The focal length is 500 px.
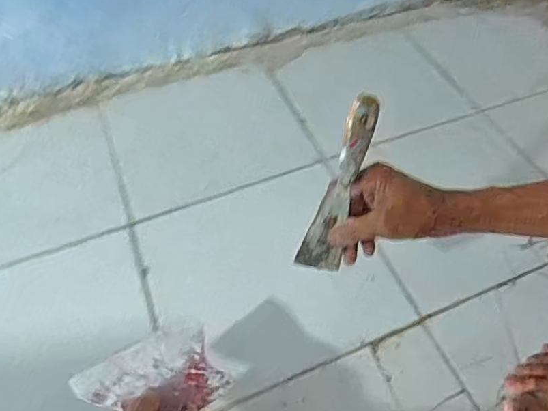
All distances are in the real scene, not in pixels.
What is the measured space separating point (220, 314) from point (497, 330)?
0.348 metres

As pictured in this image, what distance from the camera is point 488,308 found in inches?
24.07

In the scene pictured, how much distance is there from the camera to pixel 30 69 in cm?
88.8

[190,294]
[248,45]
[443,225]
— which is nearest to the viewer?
[443,225]

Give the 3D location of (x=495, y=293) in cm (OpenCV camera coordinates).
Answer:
(28.9, 11.5, 62.2)

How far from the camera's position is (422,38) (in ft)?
3.397

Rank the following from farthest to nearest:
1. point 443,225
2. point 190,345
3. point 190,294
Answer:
point 190,294
point 190,345
point 443,225

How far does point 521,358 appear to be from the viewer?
0.564m

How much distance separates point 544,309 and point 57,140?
0.789 m

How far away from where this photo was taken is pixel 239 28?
3.124 ft

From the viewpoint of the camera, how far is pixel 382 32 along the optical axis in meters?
1.015

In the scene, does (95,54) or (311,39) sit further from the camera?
(311,39)

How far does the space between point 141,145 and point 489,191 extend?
0.586 metres

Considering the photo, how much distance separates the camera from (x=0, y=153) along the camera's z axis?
86.9cm

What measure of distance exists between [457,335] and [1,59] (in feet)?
2.653

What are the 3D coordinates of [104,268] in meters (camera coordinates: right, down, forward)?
(-0.223, 0.084, 0.711)

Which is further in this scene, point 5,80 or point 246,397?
point 5,80

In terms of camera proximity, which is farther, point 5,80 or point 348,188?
point 5,80

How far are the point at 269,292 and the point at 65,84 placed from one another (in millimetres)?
548

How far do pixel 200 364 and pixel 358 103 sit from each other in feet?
0.950

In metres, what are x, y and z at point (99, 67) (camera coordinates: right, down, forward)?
(-0.303, -0.245, 0.926)

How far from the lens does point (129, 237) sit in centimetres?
72.6

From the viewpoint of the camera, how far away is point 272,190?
2.471 feet
